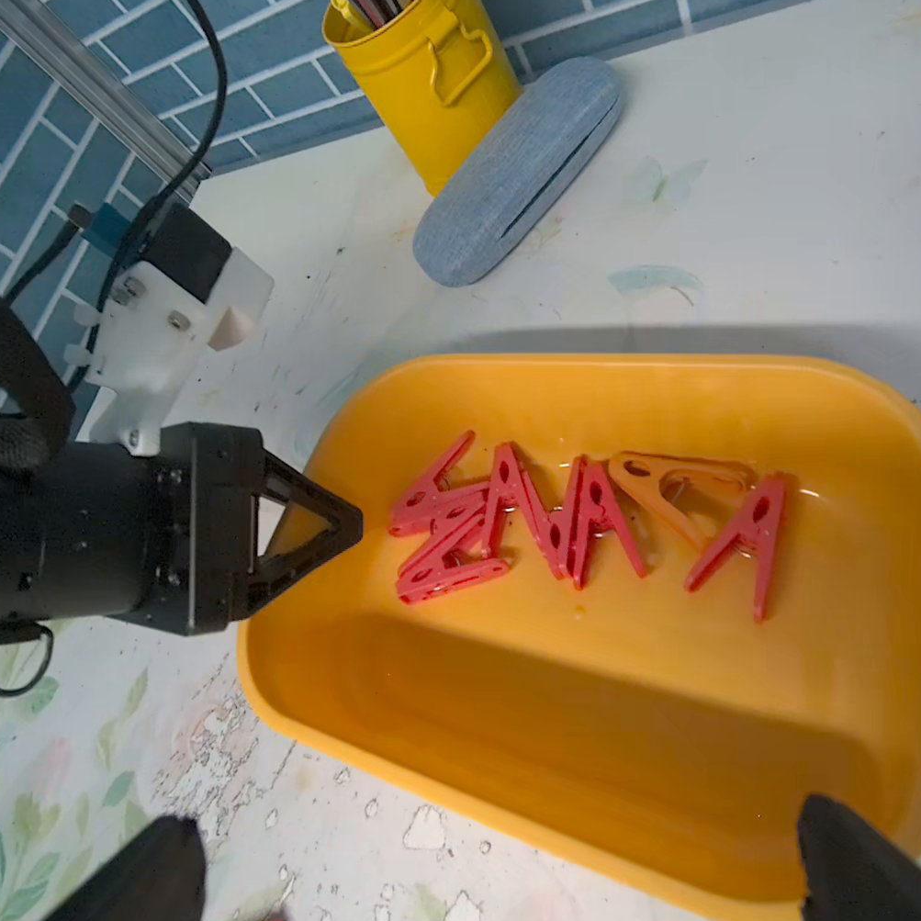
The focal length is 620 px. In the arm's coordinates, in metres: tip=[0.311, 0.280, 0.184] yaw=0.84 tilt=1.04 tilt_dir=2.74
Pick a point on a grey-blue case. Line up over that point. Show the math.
Grey-blue case: at (538, 148)
Going straight down, the gripper lands at: (705, 840)
Offset right in the picture ≈ -0.036 m
Offset up in the picture ≈ 0.341 m
Picture right, in the arm's axes = (cos(yaw), sin(yaw)) = (cos(0.84), sin(0.84)) = (0.667, 0.745)
Picture up, in the arm's axes = (-sin(yaw), cos(yaw)) = (-0.745, 0.667)
Move = offset right × picture right + offset up × picture up = -0.036 × (0.667, 0.745) + 0.341 × (-0.745, 0.667) = (-0.278, 0.201) m
Goal = tip + move = (0.311, 0.280) + (-0.278, 0.201) = (0.033, 0.481) m
Length of the move = √((-0.278)² + 0.201²) = 0.343 m
Already lined up (within 0.02 m)? 0.343 ≥ 0.02, so no
